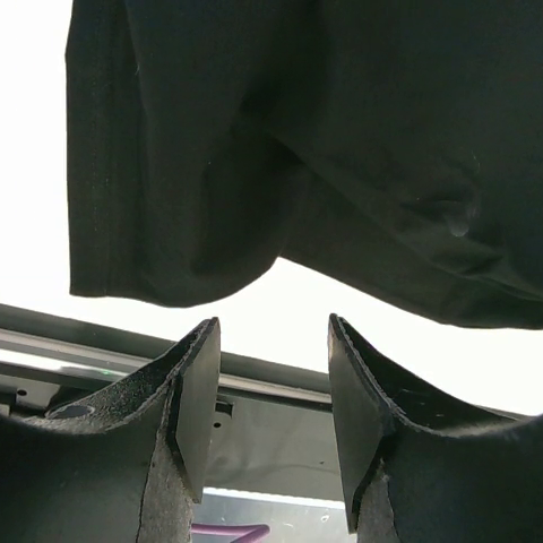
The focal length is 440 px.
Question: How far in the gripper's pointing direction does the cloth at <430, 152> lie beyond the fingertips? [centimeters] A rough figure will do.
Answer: 13 centimeters forward.

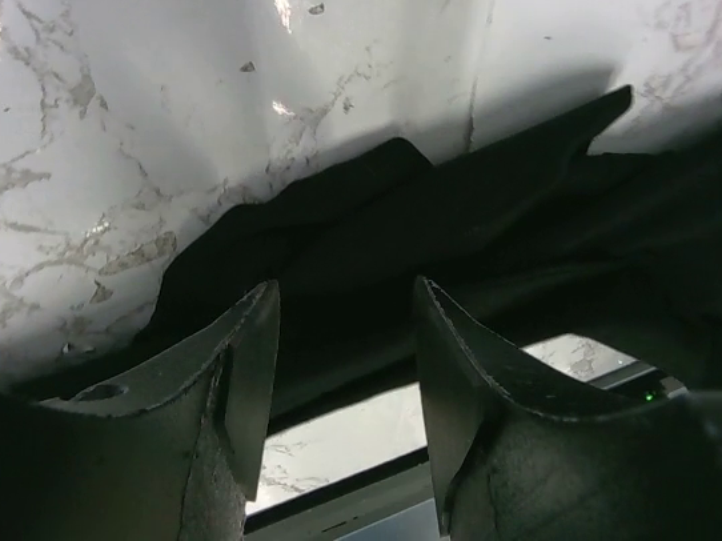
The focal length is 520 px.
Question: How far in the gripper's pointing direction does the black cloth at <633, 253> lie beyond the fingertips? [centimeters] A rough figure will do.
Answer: 5 centimeters forward.

